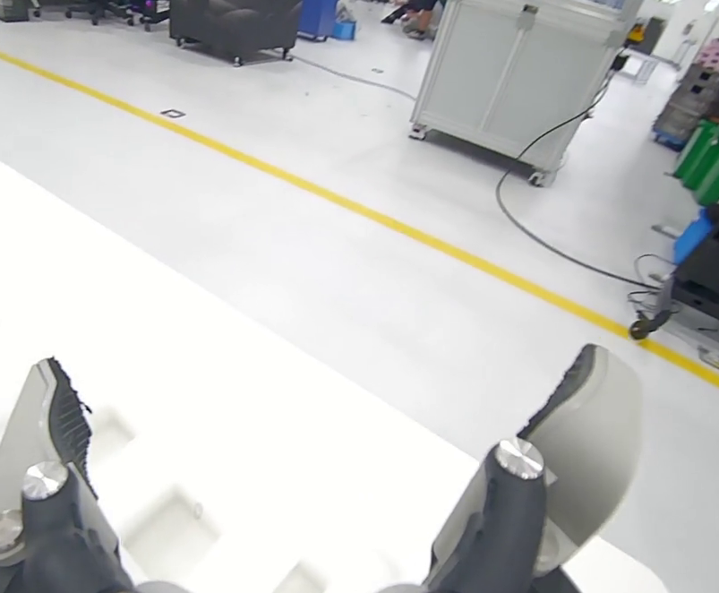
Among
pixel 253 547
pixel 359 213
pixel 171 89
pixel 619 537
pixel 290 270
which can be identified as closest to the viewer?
pixel 253 547

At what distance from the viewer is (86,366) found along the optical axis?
354 millimetres

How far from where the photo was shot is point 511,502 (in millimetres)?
75

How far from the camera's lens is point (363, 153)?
2807 millimetres

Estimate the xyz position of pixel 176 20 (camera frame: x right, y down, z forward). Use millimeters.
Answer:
(-1653, -2500, 3794)

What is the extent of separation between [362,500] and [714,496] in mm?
1533

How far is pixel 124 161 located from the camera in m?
2.043

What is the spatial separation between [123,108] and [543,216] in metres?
2.646

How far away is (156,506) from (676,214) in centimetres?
401.2

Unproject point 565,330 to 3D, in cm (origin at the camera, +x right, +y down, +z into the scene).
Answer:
(81.3, 14.0, 181.0)

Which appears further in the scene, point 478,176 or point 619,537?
point 478,176

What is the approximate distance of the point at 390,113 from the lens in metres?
3.625

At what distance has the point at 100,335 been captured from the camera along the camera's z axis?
15.13 inches

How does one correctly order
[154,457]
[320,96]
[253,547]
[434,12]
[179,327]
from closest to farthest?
[253,547]
[154,457]
[179,327]
[320,96]
[434,12]

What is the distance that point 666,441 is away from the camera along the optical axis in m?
1.454

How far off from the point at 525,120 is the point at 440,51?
0.698 m

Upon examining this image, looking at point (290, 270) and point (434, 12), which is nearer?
point (290, 270)

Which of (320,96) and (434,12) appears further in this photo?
(434,12)

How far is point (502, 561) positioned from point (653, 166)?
5.082 metres

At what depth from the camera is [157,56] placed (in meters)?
3.578

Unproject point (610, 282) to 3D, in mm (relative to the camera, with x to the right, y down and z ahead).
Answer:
(1221, -62, 2255)

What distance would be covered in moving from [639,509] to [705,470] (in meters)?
0.369

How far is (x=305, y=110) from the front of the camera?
10.541ft
